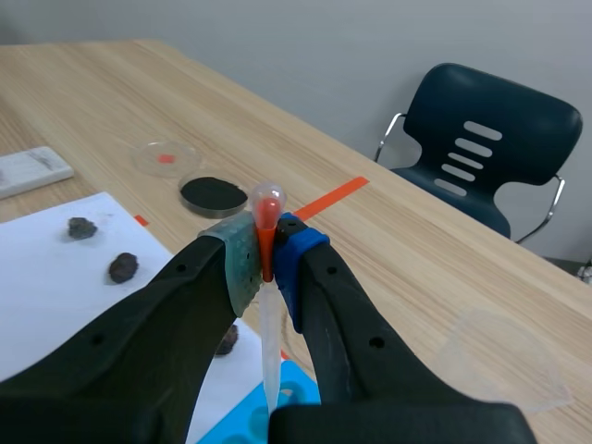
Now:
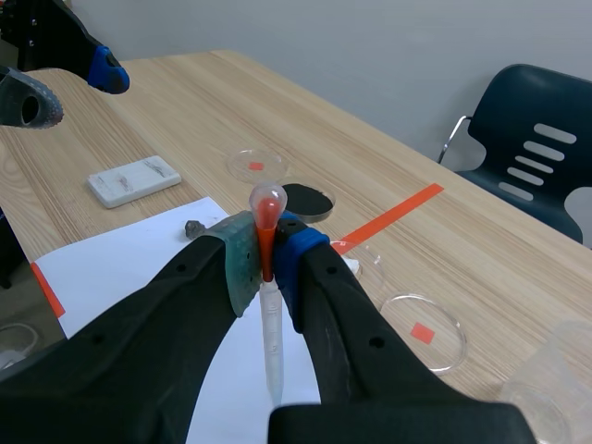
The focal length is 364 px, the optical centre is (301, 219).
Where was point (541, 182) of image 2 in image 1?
[473, 178]
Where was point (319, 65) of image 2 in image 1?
[255, 60]
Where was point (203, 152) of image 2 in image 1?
[107, 143]
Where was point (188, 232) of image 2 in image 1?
[71, 231]
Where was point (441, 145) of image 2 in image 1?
[377, 142]
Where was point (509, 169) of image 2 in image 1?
[443, 166]
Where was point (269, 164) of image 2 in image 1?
[182, 156]
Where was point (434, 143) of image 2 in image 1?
[370, 141]
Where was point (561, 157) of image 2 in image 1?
[490, 154]
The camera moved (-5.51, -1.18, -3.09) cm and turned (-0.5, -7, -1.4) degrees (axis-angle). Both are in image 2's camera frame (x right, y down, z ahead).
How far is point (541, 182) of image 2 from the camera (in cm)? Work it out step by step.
In image 1: (473, 178)
Lens distortion: small
Corrected for the turn = (473, 178) rotated by (0.5, 7, 1.4) degrees = (532, 177)
Disparity in x = 532 − 541 = -9 px, too small to triangulate
Depth by eye ≈ 110.9 cm
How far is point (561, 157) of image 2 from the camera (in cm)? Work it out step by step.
In image 1: (490, 154)
Lens distortion: small
Corrected for the turn = (490, 154) rotated by (0.5, 7, 1.4) degrees = (553, 151)
Disparity in x = 553 − 561 = -8 px, too small to triangulate
Depth by eye ≈ 103.3 cm
